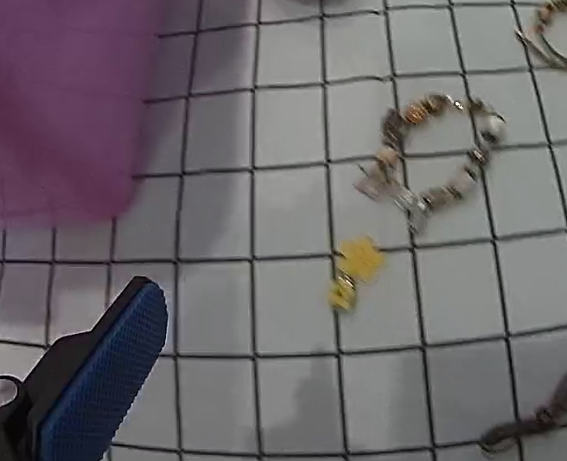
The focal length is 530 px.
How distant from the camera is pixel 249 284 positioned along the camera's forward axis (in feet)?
0.843

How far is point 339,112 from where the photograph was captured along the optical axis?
0.274m

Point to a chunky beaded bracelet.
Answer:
(441,157)

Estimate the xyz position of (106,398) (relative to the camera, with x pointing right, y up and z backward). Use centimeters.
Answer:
(-3.4, -3.2, -9.3)

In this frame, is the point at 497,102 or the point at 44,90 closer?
the point at 44,90

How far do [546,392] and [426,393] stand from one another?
5.6 cm

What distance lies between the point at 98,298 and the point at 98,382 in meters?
0.190

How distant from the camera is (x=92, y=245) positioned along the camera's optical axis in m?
0.278

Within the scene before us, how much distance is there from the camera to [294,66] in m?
0.288

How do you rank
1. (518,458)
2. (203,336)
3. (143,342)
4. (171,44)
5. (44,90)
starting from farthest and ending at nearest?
(171,44), (203,336), (518,458), (44,90), (143,342)

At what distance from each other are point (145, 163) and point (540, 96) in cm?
22.0

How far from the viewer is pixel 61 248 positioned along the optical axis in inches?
11.07

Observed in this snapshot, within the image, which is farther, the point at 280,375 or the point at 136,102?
the point at 136,102

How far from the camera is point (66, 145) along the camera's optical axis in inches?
8.12

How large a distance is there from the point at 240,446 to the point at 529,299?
5.95 inches

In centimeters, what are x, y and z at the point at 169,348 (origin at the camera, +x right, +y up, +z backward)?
(-5.7, -5.9, -25.5)

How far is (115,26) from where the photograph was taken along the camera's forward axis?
23.4 centimetres

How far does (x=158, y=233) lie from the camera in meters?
0.273
